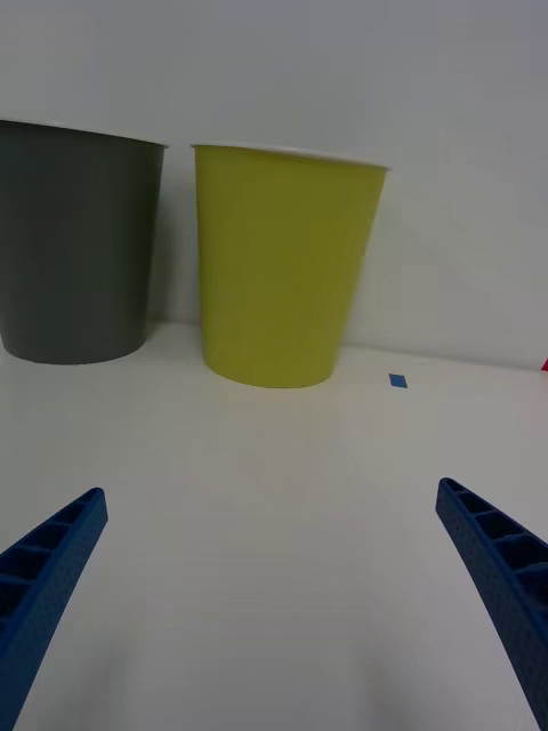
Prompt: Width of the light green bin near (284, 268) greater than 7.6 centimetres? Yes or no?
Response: yes

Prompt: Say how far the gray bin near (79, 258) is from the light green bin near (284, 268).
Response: 19.8 centimetres

